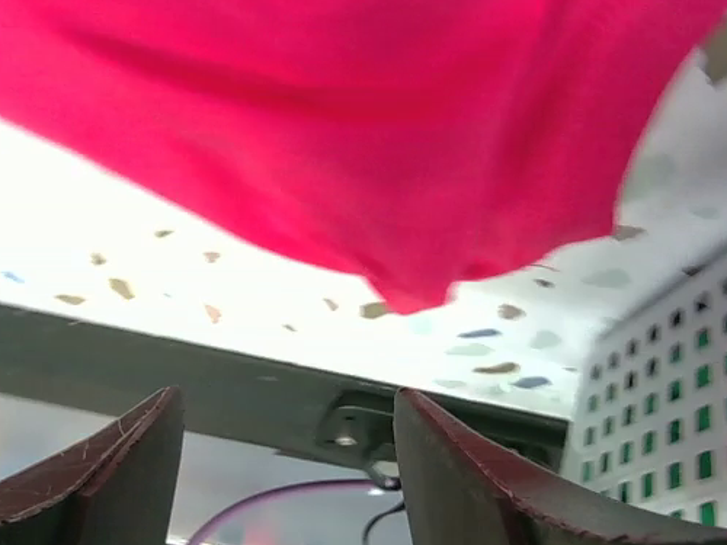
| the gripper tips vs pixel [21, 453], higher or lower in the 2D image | higher |
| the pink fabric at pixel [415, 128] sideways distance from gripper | 34 millimeters right |
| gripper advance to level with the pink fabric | 54 millimeters |
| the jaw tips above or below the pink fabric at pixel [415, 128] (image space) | below |
